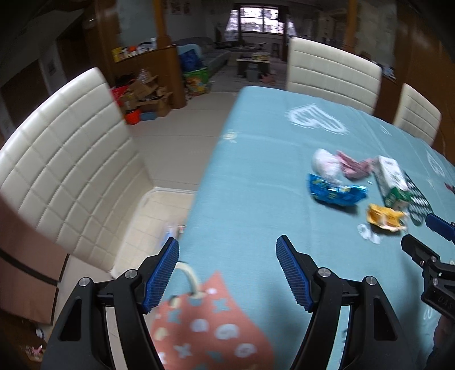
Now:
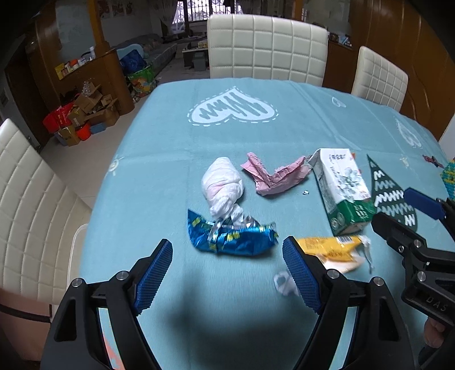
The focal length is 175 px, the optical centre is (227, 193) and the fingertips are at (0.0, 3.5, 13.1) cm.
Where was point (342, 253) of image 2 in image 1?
[395, 217]
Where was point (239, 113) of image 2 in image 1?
[323, 124]
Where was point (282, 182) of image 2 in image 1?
[361, 170]
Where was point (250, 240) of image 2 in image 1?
[353, 194]
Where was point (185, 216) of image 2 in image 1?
[302, 180]
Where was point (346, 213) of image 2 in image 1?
[396, 194]
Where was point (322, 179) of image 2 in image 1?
[380, 175]
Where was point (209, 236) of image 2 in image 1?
[328, 189]
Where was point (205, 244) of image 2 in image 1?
[324, 194]
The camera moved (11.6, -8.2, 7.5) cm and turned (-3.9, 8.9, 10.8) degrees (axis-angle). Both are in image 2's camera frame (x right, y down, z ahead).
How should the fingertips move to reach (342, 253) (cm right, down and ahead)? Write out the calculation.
Match in image 1: (395, 217)
Lens distortion: too large to triangulate
Depth: about 13.9 cm
Right of the camera: about 11.3 cm
Down from the camera: about 5.9 cm
From the fingertips = (right, down, depth) - fingertips = (11.3, 5.9, 13.9) - (0.0, 3.5, 13.1) = (11.3, 2.4, 0.8) cm
Between the fingers? no
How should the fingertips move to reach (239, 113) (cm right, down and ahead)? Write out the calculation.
Match in image 1: (323, 124)
Lens distortion: too large to triangulate
Depth: about 29.5 cm
Right of the camera: about 2.1 cm
Down from the camera: about -14.5 cm
From the fingertips = (right, down, depth) - fingertips = (2.1, -14.5, 29.5) - (0.0, 3.5, 13.1) = (2.1, -18.0, 16.4) cm
Between the fingers? no
